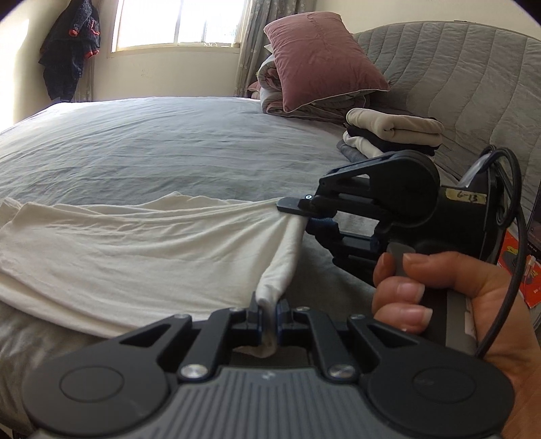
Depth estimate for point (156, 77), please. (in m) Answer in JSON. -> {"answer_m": 2.019}
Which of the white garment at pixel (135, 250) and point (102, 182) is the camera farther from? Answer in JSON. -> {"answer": "point (102, 182)"}
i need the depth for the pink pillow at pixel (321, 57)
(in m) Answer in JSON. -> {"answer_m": 0.751}
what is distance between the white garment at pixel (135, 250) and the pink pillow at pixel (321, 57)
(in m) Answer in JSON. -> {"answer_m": 0.934}
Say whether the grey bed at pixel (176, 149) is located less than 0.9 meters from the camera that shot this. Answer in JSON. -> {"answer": true}
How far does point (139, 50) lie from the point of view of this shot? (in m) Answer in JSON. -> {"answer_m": 1.799}
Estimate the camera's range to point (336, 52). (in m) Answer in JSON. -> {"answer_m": 0.735}
